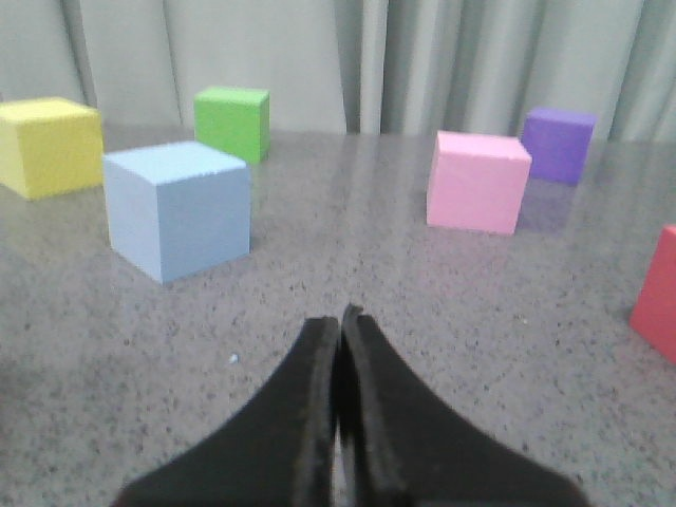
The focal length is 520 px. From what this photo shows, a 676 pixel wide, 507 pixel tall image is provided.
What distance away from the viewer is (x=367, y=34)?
601 mm

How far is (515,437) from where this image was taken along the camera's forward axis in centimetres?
20.1

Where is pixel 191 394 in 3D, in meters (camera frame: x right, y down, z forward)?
(-0.059, 0.066, 0.210)

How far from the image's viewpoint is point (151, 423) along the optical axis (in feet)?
0.642

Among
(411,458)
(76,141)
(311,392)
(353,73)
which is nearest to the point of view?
(411,458)

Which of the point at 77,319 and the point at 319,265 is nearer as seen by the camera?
the point at 77,319

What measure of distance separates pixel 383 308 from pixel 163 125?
0.433 metres

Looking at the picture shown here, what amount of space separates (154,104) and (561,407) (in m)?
0.530

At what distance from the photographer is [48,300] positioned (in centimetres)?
26.4

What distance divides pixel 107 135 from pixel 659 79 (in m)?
0.668

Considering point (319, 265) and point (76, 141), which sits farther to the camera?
point (76, 141)

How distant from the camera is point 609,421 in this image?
0.213m

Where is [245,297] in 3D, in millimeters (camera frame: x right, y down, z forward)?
(-50, 36, 279)

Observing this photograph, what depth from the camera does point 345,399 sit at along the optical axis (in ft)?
0.343

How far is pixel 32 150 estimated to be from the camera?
0.368 m

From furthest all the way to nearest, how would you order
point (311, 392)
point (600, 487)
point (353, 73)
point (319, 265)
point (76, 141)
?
point (353, 73), point (76, 141), point (319, 265), point (600, 487), point (311, 392)

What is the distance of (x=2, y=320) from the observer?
0.246 meters

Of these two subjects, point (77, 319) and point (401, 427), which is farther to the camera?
point (77, 319)

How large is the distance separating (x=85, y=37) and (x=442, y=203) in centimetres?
43.9

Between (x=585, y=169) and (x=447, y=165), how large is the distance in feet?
0.872

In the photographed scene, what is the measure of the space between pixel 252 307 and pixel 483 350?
11.7 centimetres

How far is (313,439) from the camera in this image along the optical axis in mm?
70

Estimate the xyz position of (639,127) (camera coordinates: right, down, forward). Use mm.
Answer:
(396, -135, 689)
